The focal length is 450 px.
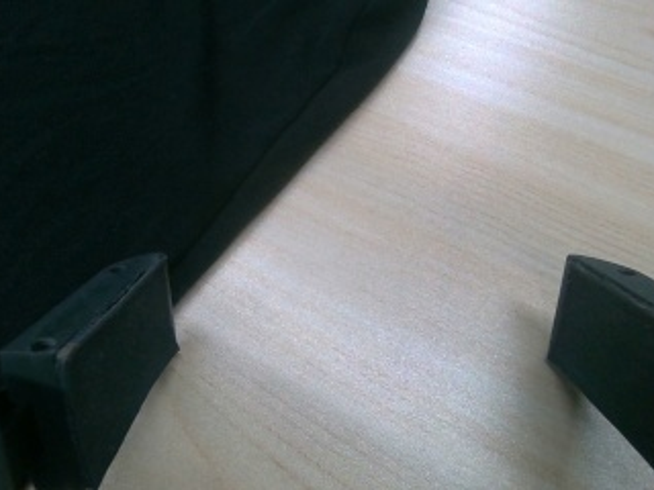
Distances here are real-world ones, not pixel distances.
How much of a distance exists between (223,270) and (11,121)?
0.279 ft

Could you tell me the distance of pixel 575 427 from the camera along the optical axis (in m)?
0.098

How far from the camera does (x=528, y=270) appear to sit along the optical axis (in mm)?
116

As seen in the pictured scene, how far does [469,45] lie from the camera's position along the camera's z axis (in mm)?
156

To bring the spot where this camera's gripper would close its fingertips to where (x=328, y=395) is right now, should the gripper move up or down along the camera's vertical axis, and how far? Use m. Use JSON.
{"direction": "down", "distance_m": 0.027}

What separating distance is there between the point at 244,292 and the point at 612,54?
15.1cm

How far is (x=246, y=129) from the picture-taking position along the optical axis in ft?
0.438

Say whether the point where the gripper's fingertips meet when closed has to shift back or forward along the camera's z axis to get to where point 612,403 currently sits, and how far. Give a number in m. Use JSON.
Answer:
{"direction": "back", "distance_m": 0.038}

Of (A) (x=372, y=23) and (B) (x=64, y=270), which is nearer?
(B) (x=64, y=270)

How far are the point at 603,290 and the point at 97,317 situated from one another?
8.1cm

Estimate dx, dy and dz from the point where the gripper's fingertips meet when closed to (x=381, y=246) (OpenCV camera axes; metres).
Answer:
(0.007, -0.006, 0.005)

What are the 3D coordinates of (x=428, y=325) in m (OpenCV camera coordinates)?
(0.024, 0.020, 0.108)

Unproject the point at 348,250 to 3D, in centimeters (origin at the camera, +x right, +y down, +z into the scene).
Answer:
(0.6, 0.1, 11.7)

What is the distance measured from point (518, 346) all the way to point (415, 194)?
0.156ft

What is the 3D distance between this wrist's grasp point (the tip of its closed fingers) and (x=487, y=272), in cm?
3.4

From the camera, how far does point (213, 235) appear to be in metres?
0.117

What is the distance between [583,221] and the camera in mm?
123

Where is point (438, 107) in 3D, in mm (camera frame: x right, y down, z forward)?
(35, -44, 142)

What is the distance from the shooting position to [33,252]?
0.113 meters

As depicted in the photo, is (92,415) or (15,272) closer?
(92,415)

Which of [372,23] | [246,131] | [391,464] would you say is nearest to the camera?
[391,464]

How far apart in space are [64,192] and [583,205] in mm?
145

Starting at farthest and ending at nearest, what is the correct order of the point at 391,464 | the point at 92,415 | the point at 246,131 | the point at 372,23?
the point at 372,23 → the point at 246,131 → the point at 391,464 → the point at 92,415

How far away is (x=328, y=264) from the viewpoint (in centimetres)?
11.5

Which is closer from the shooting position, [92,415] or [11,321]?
[92,415]

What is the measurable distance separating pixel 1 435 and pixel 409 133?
121 millimetres

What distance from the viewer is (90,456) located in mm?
61
